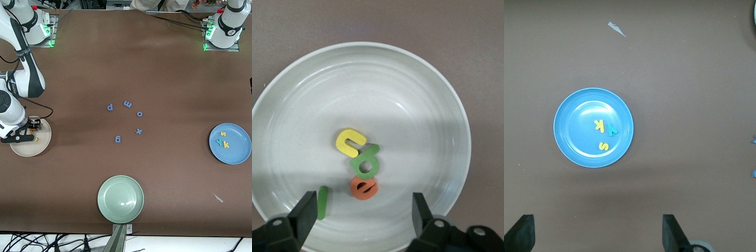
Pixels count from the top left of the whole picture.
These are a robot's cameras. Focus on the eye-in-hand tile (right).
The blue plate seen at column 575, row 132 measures one hundred ninety-nine millimetres across.
